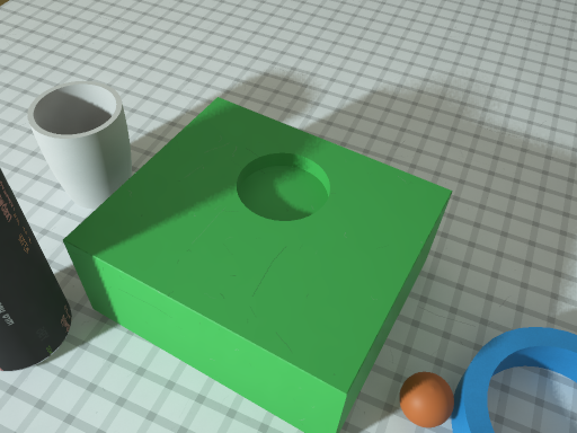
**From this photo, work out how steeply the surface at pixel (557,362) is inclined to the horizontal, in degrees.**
90

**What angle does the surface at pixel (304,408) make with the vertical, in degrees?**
0

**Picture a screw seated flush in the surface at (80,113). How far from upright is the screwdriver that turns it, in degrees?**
87

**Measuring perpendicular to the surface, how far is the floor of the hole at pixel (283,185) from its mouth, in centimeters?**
1.0

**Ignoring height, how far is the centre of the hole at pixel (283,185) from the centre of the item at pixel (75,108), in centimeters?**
13.8

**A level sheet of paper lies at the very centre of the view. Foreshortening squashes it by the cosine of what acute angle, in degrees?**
41

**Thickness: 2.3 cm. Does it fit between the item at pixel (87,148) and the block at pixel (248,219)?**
Yes.

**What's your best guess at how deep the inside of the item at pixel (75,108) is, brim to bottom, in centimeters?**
6.5

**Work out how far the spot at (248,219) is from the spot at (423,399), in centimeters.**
12.4

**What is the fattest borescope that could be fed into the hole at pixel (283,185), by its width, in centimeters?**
5.1

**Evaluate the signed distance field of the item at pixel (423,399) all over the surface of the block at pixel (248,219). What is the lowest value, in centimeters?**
1.8

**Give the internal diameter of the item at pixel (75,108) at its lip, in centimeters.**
4.8

